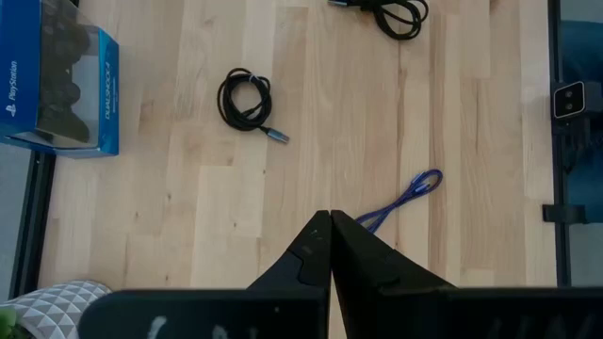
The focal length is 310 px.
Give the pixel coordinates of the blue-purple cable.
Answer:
[400,200]

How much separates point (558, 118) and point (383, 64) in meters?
0.264

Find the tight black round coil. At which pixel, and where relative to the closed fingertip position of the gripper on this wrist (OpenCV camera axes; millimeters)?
[247, 99], offset (-92, -125, 333)

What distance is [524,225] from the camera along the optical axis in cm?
43.0

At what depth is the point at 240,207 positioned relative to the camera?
42.5 centimetres

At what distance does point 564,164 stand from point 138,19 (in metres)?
0.665

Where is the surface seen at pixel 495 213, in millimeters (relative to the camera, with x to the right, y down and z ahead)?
(272, 58, 431)

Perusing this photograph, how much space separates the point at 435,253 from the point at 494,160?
161 mm

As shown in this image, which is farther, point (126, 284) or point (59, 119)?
point (126, 284)

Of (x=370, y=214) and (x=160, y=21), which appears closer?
(x=370, y=214)

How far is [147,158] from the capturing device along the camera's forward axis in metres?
0.429

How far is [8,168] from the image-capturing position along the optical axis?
1.351 ft

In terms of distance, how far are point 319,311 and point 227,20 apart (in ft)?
1.639

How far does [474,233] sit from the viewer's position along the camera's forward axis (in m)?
0.427

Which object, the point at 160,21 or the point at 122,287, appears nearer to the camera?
the point at 122,287

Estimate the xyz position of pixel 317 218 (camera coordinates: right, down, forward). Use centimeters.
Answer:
(0.4, 1.4, 9.5)

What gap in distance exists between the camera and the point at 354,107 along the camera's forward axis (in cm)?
44.4

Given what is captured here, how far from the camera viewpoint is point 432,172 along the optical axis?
43.2 centimetres

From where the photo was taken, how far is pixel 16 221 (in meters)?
0.401
